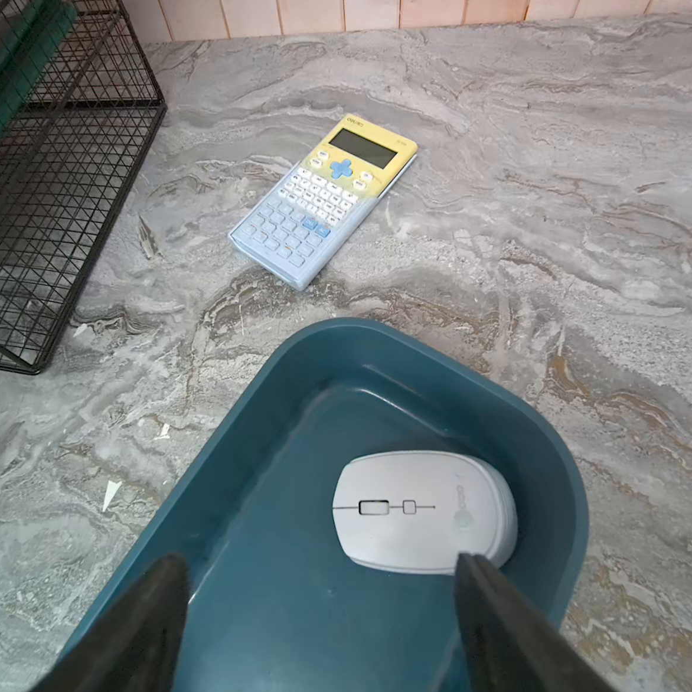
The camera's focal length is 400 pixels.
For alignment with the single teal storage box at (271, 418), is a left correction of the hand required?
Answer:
Yes.
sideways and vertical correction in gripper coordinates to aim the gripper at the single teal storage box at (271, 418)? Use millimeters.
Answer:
Left 33 millimeters and down 52 millimeters.
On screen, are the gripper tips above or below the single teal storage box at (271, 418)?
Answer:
Below.
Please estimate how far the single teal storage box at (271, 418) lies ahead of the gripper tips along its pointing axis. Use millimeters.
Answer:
Roughly 132 millimeters.
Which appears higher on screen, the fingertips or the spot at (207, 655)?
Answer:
The fingertips.
